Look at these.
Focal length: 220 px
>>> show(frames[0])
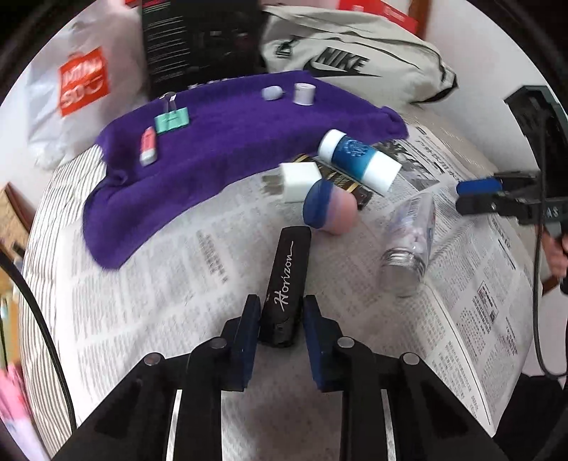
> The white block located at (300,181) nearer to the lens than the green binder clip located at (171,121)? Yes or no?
yes
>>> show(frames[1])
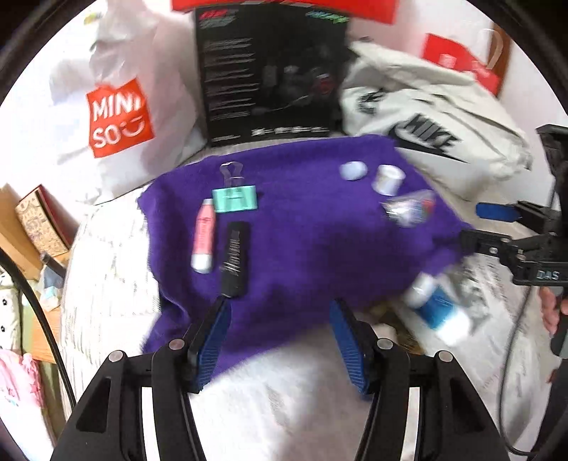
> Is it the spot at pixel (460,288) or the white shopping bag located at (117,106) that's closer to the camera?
It's the white shopping bag located at (117,106).
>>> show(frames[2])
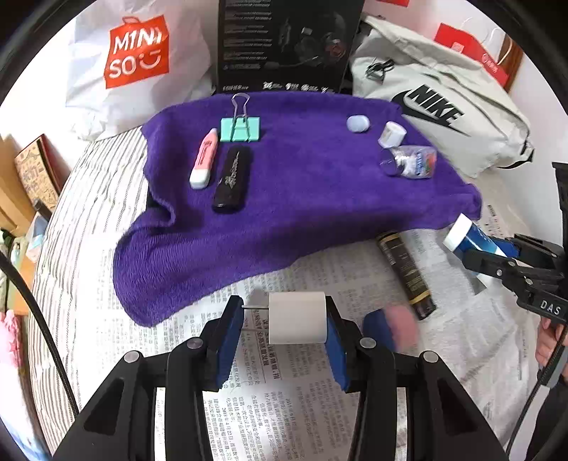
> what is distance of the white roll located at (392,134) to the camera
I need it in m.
Estimated at 0.226 m.
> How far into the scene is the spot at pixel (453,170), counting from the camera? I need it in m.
I'd estimate 0.200 m.
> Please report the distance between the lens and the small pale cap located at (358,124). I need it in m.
The small pale cap located at (358,124) sits about 0.241 m away.
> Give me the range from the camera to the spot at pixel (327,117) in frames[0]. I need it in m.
0.265 m or so.
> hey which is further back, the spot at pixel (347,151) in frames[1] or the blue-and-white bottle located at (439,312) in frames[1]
It would be the spot at pixel (347,151) in frames[1].
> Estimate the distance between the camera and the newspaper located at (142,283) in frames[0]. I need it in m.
About 0.131 m from the camera.
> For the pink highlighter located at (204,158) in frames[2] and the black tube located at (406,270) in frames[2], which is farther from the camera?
The farther one is the pink highlighter.
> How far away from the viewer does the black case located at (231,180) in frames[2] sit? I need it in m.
That's 0.170 m.
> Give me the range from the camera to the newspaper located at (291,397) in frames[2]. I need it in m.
Somewhere near 0.111 m.
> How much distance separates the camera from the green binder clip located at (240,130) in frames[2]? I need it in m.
0.207 m.
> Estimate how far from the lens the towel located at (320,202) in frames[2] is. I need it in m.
Roughly 0.182 m.
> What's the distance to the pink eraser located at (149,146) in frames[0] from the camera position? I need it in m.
0.192 m or so.
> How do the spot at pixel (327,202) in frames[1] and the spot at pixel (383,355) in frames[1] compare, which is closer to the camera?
the spot at pixel (383,355) in frames[1]
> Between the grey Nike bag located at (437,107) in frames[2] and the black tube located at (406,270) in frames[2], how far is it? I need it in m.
Around 0.293 m, point to point.
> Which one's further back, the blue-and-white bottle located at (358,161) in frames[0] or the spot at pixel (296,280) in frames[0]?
The blue-and-white bottle located at (358,161) in frames[0] is further away.
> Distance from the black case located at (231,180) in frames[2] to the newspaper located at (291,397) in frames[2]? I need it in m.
0.167 m or so.
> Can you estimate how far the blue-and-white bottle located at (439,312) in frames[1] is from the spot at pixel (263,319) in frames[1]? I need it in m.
I'd say 0.154 m.
